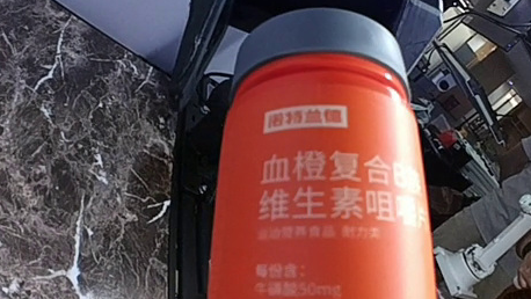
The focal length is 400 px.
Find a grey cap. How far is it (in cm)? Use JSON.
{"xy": [315, 29], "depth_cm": 9.7}
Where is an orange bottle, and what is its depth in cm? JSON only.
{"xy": [324, 278], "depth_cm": 6.4}
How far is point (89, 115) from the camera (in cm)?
47.5
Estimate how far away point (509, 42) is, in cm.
63.4
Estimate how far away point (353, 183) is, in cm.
7.4
